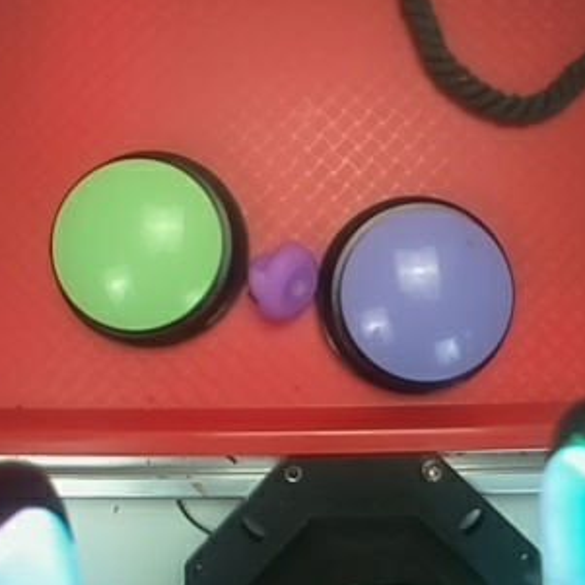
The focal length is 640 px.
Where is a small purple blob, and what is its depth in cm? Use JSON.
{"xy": [280, 282], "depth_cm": 30.7}
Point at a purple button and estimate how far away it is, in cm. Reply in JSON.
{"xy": [414, 290], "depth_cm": 28.4}
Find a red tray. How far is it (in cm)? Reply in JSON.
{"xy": [306, 428], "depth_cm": 30.6}
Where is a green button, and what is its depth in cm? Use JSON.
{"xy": [138, 245], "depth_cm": 29.2}
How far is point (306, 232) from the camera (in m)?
0.322
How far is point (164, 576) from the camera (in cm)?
32.5
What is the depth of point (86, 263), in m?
0.293
